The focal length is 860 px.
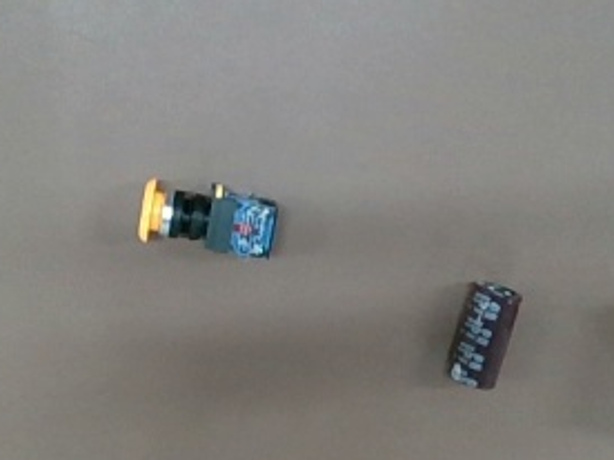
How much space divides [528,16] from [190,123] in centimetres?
21.4

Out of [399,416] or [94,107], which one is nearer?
[94,107]

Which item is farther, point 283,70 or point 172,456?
point 172,456

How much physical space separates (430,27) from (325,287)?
0.566 ft

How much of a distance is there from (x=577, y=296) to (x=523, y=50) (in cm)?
15.9

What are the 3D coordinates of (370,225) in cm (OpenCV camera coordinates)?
(3.9, -0.3, 54.1)

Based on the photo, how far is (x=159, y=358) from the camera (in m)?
0.551

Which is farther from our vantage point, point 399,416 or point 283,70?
point 399,416

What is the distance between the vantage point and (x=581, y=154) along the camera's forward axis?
0.539 meters

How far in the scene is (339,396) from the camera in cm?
56.2

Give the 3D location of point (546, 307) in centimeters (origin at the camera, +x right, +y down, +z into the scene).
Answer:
(15.1, 4.9, 55.7)

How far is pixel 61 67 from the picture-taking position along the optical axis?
51.3cm

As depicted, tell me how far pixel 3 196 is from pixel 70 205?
0.042 meters

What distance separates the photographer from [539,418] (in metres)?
0.571

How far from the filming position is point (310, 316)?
1.807 feet

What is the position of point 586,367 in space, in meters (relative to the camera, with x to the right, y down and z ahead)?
(0.179, 0.088, 0.566)

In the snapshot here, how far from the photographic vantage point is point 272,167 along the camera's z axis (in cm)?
53.2

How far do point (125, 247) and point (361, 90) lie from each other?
17.6 centimetres

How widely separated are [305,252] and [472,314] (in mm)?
109

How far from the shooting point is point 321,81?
20.59 inches

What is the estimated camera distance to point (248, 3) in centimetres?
51.2
